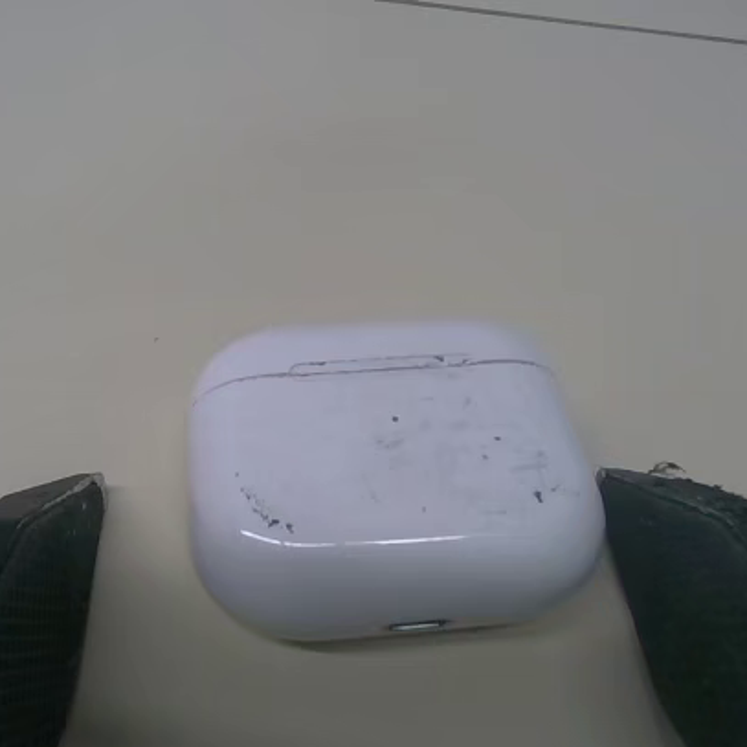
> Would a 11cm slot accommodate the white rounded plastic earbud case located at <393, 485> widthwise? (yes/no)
Yes
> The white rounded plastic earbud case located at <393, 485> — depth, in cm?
8.6cm
